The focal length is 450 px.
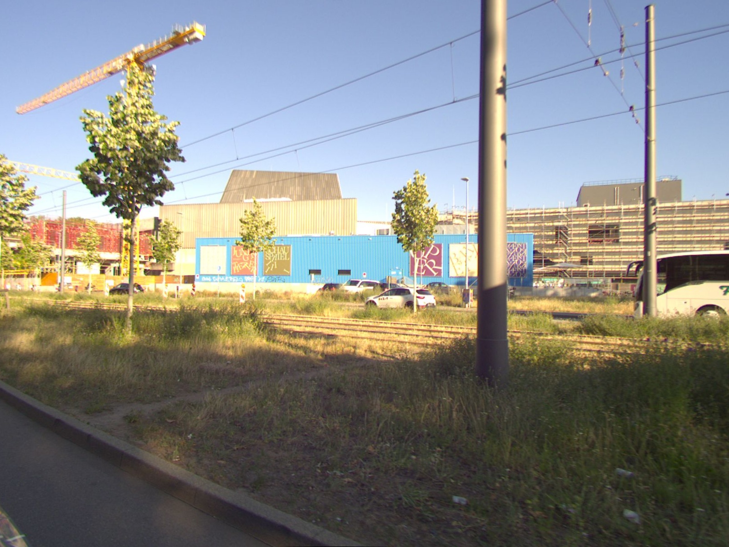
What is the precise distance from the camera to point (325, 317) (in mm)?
18789

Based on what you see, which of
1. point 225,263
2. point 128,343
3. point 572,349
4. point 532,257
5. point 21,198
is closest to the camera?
point 572,349

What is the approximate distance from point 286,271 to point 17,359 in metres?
58.8

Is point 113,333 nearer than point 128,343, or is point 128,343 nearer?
point 128,343

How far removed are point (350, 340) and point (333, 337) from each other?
79 cm

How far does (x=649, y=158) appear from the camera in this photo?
574 inches

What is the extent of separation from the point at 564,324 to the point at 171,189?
44.4 ft

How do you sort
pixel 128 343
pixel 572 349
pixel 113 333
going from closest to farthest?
pixel 572 349 < pixel 128 343 < pixel 113 333

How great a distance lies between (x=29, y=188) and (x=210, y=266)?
53.1 metres

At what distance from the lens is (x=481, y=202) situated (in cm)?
552

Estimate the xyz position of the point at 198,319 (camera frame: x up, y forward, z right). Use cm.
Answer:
(-106, 1065, -397)

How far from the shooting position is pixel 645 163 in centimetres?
1473

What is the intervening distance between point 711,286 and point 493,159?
63.6 feet

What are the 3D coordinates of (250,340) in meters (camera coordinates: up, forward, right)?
(-1.39, 9.62, -2.45)

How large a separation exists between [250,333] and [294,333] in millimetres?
1643

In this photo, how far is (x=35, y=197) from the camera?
16896 mm

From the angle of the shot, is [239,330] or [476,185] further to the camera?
[239,330]

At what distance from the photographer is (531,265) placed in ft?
195

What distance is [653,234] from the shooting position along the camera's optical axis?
14.5 metres

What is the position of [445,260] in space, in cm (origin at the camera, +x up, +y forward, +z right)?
(173, 6165, 1081)

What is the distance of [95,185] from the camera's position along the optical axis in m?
9.59

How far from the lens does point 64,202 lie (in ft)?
135

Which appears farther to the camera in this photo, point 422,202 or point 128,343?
point 422,202
